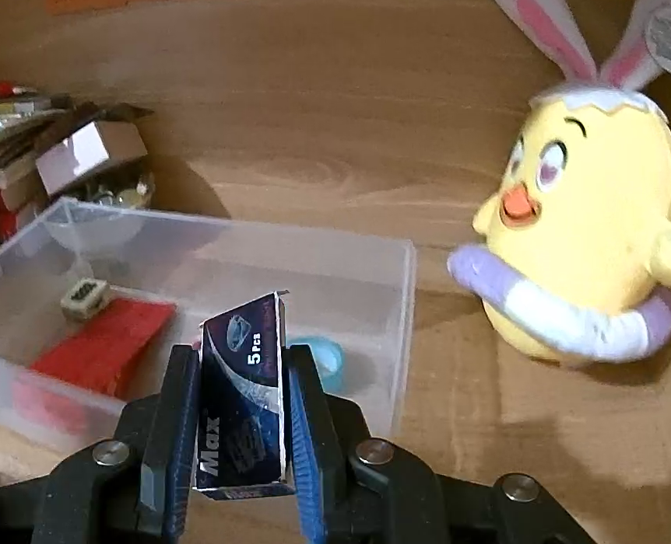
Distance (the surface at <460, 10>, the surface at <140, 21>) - 26 centimeters
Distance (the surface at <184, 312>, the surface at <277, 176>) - 15 centimeters
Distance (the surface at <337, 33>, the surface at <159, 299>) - 25 centimeters
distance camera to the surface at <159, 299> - 34 centimeters
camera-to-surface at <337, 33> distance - 34 centimeters
